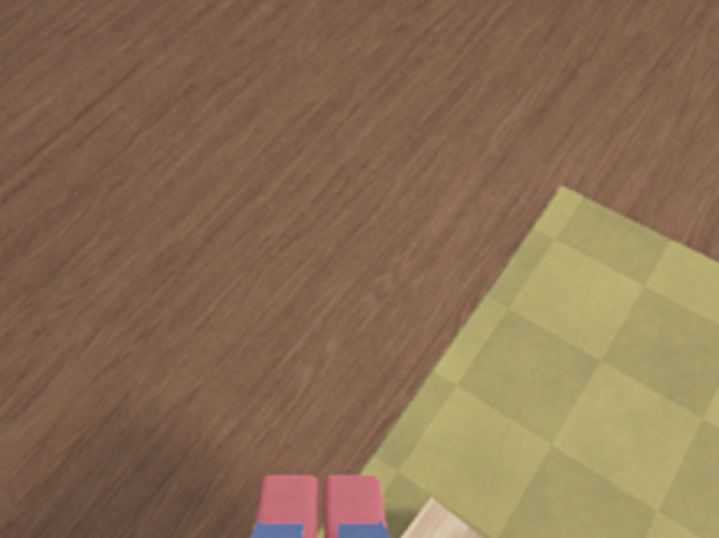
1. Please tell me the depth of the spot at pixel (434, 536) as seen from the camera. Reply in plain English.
That's 0.36 m.
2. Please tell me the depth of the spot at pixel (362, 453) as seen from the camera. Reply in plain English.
That's 1.23 m.
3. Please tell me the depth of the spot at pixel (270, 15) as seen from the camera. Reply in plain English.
That's 1.78 m.
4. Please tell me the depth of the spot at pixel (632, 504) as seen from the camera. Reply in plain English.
That's 0.39 m.
